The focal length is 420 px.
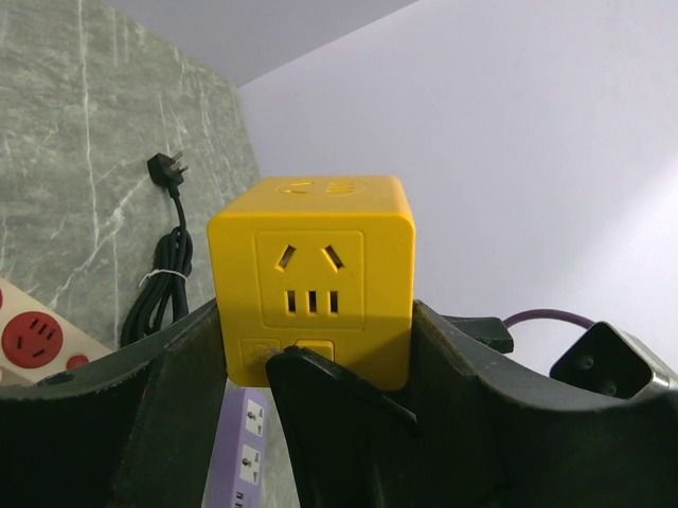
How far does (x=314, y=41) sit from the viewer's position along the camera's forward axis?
729 millimetres

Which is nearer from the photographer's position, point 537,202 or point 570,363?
point 570,363

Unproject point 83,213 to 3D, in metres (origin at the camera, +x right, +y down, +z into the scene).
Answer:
(-0.230, -0.039, 0.372)

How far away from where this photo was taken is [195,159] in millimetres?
575

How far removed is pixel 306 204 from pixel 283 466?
523 millimetres

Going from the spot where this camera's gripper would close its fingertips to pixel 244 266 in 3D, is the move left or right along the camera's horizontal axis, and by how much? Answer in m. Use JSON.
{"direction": "left", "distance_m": 0.020}

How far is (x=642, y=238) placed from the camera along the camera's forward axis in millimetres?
624

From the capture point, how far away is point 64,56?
404 millimetres

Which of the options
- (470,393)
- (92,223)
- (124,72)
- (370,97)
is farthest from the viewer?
(370,97)

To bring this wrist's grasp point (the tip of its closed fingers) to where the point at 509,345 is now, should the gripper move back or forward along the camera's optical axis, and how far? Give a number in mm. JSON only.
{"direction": "forward", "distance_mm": 56}

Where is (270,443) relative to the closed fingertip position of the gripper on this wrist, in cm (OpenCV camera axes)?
(-8.1, 22.6, 38.8)

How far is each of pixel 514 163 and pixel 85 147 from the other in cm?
59.9

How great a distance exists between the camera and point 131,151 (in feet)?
1.50

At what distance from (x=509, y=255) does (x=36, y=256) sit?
0.63 m

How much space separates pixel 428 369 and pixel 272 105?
29.70 inches

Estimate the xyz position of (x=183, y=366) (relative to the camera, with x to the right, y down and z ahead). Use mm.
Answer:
(-37, 26, 98)

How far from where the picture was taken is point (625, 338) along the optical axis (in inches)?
7.48

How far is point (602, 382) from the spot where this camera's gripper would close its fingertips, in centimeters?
14.1

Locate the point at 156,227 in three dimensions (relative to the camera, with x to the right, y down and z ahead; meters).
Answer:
(-0.200, -0.033, 0.457)

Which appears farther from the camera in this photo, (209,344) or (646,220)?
(646,220)

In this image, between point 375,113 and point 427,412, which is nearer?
point 427,412

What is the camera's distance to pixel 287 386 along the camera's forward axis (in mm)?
123

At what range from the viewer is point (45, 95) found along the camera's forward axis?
1.215 feet

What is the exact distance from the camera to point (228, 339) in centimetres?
12.7

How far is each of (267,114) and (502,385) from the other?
30.95 inches

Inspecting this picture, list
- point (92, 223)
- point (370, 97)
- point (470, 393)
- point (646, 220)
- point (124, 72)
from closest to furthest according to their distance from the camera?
point (470, 393) → point (92, 223) → point (124, 72) → point (646, 220) → point (370, 97)

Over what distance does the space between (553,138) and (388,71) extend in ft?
0.97
